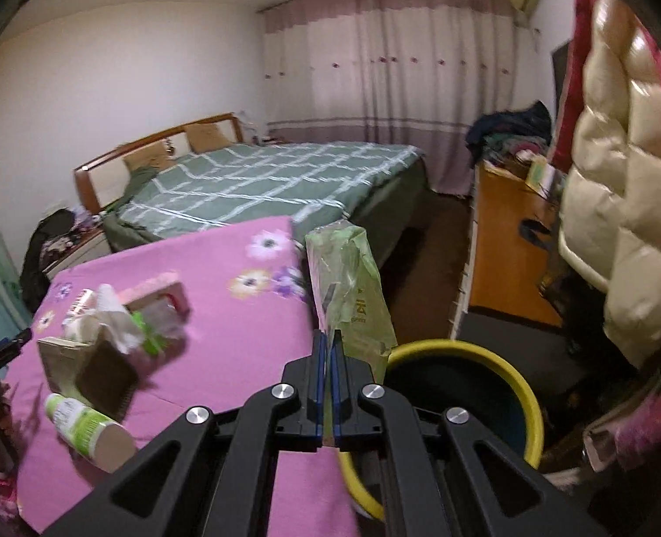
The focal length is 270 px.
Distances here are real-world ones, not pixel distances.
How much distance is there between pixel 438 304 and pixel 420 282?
20.8 cm

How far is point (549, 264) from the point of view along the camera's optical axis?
1.687 feet

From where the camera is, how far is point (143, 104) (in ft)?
5.593

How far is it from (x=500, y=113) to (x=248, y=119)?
272.5 cm

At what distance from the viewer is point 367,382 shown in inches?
3.42

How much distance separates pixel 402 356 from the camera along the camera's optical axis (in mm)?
304

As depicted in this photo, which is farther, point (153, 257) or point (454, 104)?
point (454, 104)

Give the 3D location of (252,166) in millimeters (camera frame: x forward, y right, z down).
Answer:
(1867, -582, -771)

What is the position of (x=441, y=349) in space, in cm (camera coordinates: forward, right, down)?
(30.6, 13.9, 10.1)

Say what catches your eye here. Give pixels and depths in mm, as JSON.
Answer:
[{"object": "green plastic bag", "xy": [350, 287], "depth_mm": 132}, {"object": "yellow-rimmed bin", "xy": [521, 379], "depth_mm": 242}]

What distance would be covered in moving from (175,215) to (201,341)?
1.130m

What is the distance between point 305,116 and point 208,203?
2.292 m

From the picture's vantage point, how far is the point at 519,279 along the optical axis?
57.8cm

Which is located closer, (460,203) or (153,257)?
(153,257)

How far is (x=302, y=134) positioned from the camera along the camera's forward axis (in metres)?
3.047

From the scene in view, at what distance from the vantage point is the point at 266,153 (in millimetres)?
2248

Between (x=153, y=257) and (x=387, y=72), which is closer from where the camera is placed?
(x=153, y=257)

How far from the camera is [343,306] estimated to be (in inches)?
4.97
